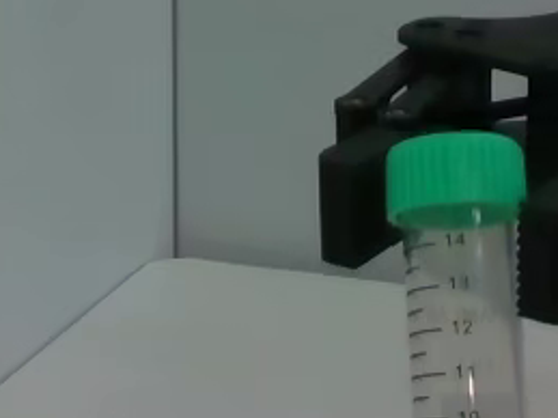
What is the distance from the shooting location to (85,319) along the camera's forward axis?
76.4 centimetres

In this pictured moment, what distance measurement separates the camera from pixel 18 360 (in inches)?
27.12

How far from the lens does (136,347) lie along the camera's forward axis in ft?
2.39

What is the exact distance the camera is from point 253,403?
66.7 centimetres

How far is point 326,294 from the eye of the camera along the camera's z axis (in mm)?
823

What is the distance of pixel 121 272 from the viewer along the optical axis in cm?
80.6

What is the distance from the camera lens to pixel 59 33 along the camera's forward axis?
0.68 meters

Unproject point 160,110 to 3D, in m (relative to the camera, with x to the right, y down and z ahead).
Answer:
(-0.075, -0.062, 0.826)

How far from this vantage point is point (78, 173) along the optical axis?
723mm

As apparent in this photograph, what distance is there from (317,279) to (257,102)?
12.0cm

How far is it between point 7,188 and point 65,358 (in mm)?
112

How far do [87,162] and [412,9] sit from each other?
0.706 ft

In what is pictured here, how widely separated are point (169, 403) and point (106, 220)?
14.9 cm

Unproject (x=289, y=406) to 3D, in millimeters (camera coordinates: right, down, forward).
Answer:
(5, 98, 666)
